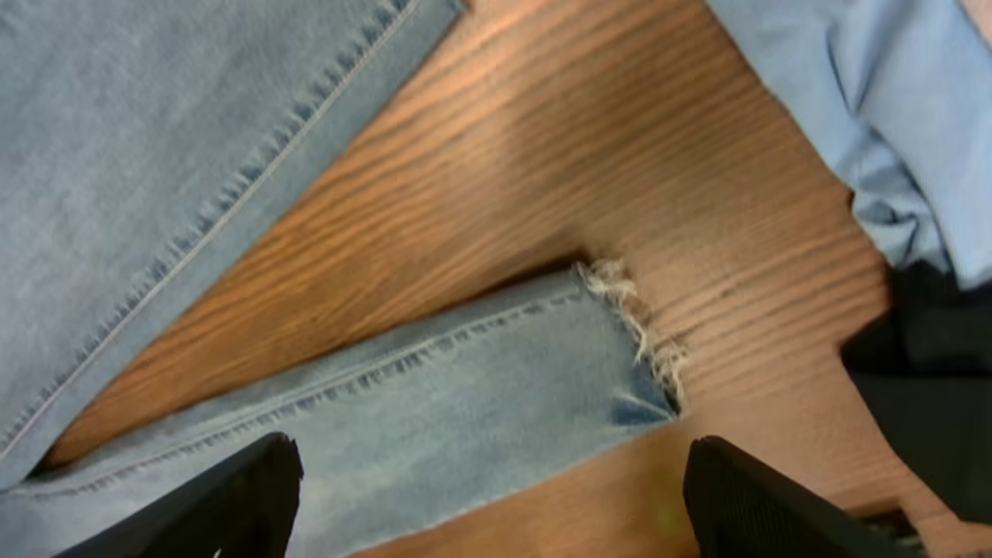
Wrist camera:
Are my fingertips within 0.2 m of the jeans at (445, 413)? Yes or no?
Answer: No
